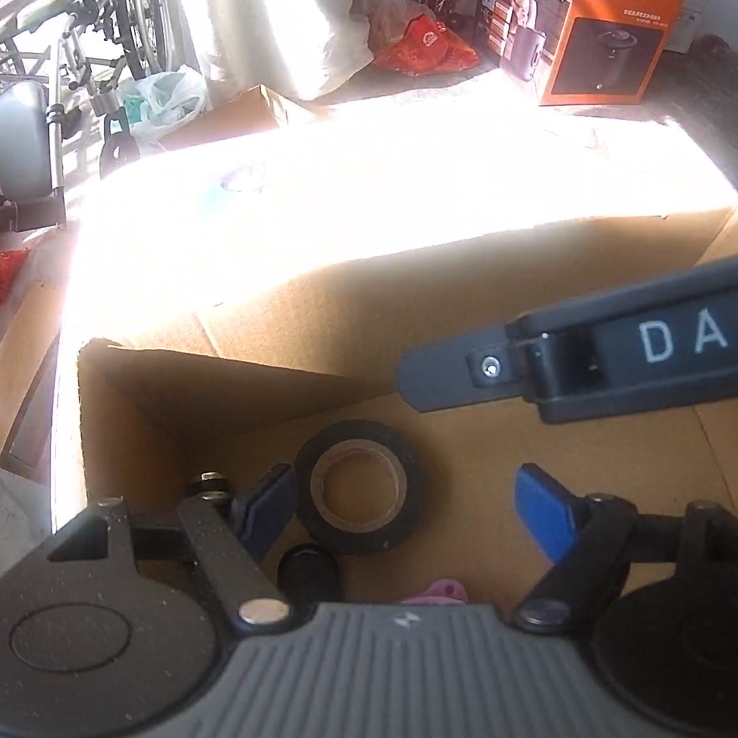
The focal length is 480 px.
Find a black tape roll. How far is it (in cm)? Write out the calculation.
Position in the image: (346, 437)
Endpoints: (355, 420), (365, 553)
Size in the image = sqrt((365 - 355)^2 + (553 - 420)^2) = 133 px
Physical size: about 6.5 cm
Distance = focal length * physical size / size in the image = 480 * 6.5 / 133 = 23.5 cm
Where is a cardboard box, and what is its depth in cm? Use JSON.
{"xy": [605, 11], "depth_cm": 93.4}
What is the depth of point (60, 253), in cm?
87.4
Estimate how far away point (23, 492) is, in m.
0.64
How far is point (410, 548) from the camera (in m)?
0.22
